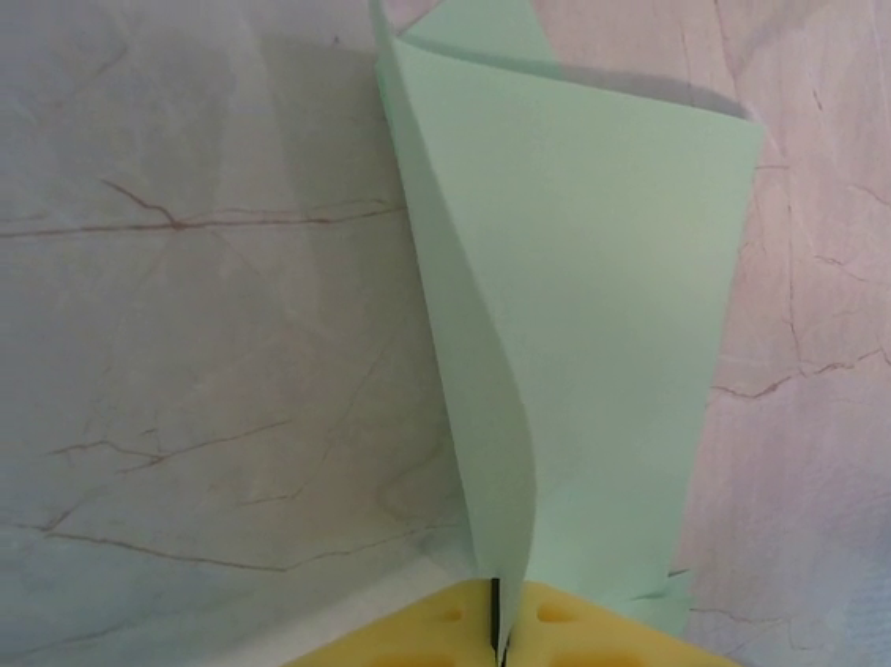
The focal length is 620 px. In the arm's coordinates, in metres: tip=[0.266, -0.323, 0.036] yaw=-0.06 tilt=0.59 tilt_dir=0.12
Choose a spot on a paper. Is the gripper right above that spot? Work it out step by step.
Paper: pixel (576, 212)
Going straight down, the gripper lands at: (441, 553)
Gap right in the image ≈ 0.026 m
Gap up in the image ≈ 0.056 m
Image right, in the arm's axes = (cos(yaw), sin(yaw)) = (cos(-0.06), sin(-0.06)) = (0.998, -0.060)
Image up, in the arm's axes = (-sin(yaw), cos(yaw)) = (0.060, 0.998)
Move = gap right × image right + gap up × image up = 0.026 × (0.998, -0.060) + 0.056 × (0.060, 0.998) = (0.029, 0.054) m
Goal = tip + move = (0.266, -0.323) + (0.029, 0.054) = (0.295, -0.269) m
Length of the move = √(0.029² + 0.054²) = 0.061 m
Lined up (within 0.02 m)? 0.061 ≥ 0.02, so no
